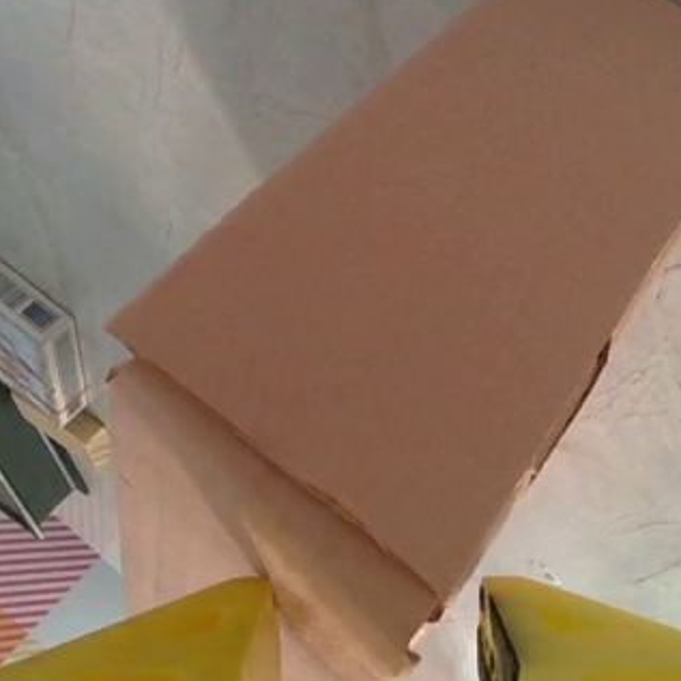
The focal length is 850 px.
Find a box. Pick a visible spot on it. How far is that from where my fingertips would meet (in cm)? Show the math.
Where the fingertips would meet: at (379, 619), depth ≈ 9.3 cm
Box: at (379, 342), depth ≈ 9.2 cm
Forward = object depth − fingertip depth = 9.2 − 9.3 = -0.1 cm
Right of the fingertips ≈ 0.0 cm
Down from the fingertips ≈ -3.1 cm
Distance = √(forward² + right² + down²) = √((-0.1)² + 0.0² + (-3.1)²) = 3.1 cm
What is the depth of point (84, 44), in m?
0.233
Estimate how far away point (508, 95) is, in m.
0.114
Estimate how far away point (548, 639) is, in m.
0.074
